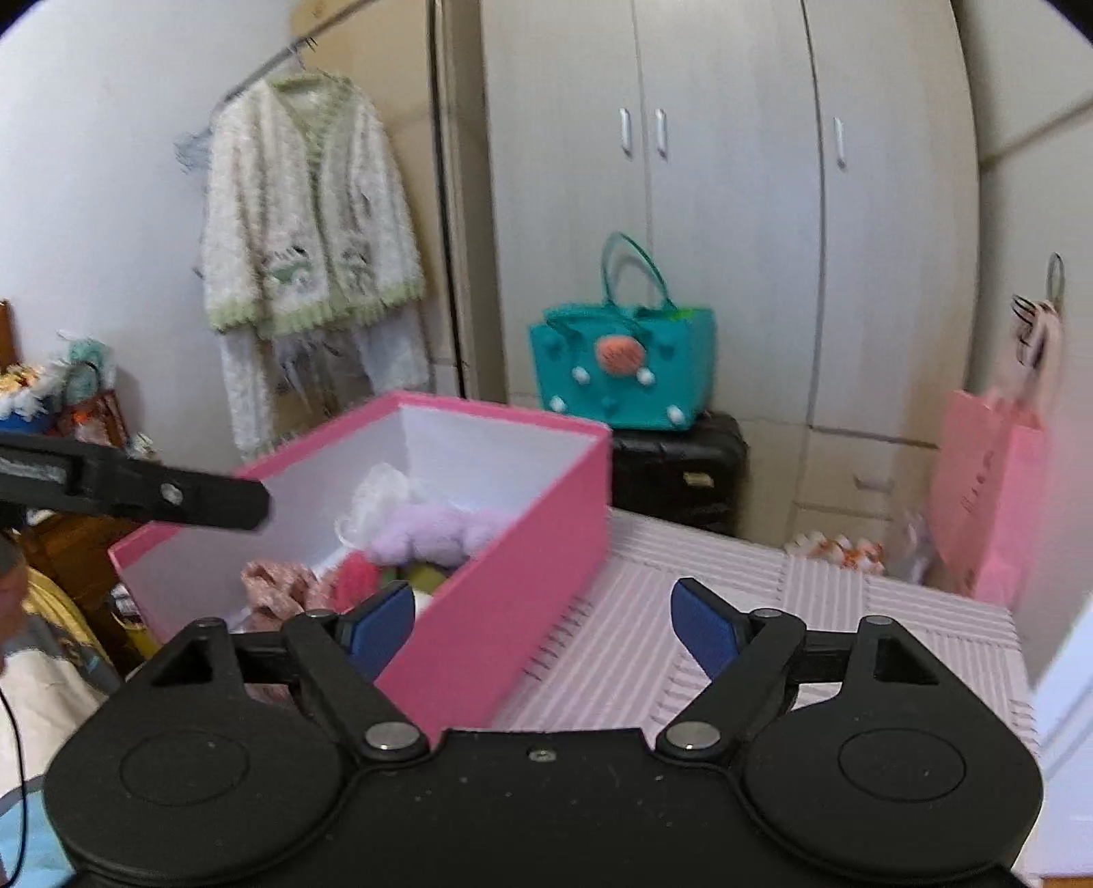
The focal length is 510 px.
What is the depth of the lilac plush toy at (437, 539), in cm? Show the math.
True size ~ 3.7 cm
Endpoints: (437, 564), (439, 505)
Size in pixels = sqrt((439 - 437)**2 + (564 - 505)**2) = 59 px
Distance from the camera = focal length * true size / size in pixels = 510 * 3.7 / 59 = 32.0 cm
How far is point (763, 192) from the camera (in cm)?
79.1
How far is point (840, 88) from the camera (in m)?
0.62
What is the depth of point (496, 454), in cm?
40.4
